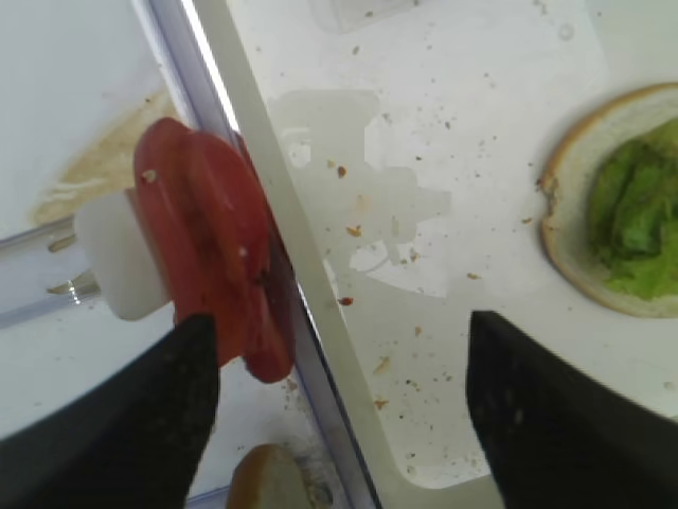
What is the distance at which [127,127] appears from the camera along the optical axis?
0.668ft

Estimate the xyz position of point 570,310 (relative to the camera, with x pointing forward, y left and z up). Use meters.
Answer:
(0.219, -0.097, -0.034)

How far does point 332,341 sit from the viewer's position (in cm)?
22.0

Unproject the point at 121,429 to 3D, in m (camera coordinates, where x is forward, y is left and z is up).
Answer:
(0.072, 0.030, -0.028)

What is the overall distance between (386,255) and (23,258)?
5.82 inches

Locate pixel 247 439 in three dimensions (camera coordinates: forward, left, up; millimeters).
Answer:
(233, 41, -93)

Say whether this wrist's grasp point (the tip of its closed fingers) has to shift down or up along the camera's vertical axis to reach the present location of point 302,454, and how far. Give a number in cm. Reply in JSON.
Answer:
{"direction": "down", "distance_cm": 7.3}

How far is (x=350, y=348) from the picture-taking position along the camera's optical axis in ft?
0.728

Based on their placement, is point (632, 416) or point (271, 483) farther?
point (271, 483)

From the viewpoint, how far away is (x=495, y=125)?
7.98 inches

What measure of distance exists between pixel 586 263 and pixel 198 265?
140mm

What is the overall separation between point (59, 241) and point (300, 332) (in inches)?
4.11

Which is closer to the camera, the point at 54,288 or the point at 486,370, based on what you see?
the point at 486,370

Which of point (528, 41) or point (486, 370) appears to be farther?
point (528, 41)

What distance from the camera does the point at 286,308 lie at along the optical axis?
187 millimetres

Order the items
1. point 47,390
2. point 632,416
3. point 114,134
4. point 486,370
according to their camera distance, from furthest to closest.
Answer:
point 47,390 → point 114,134 → point 486,370 → point 632,416

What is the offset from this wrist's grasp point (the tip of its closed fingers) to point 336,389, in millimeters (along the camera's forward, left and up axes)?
(94, 3, -38)

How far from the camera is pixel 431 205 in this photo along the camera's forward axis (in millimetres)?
209

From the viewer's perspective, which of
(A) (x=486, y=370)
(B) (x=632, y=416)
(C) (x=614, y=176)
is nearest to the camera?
(B) (x=632, y=416)

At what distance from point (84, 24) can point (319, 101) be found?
9.2cm

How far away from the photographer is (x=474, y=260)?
0.214 metres

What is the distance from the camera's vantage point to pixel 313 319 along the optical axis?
8.03 inches

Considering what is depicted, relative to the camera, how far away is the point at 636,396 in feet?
0.749

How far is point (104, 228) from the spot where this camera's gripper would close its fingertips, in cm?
8.4

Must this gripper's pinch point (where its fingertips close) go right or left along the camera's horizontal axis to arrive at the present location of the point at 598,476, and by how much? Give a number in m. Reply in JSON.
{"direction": "right", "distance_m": 0.031}

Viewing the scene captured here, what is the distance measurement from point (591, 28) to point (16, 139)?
22.3 centimetres

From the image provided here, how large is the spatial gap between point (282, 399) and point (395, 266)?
0.256 feet
